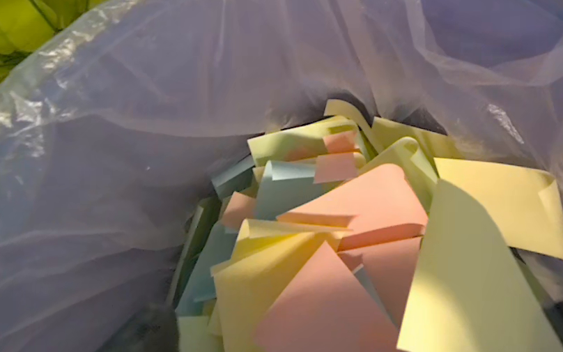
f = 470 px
distance camera to pixel (201, 224) (inches): 11.2
pixel (444, 19)-to-pixel (295, 288) depth gap (inches): 3.2
more distant of pixel (294, 329) / pixel (59, 295): pixel (294, 329)
pixel (419, 7) depth estimate (inches): 6.4
spatial distance pixel (201, 224) to pixel (543, 10) (inches): 8.2
depth at pixel (543, 10) (inches): 5.5
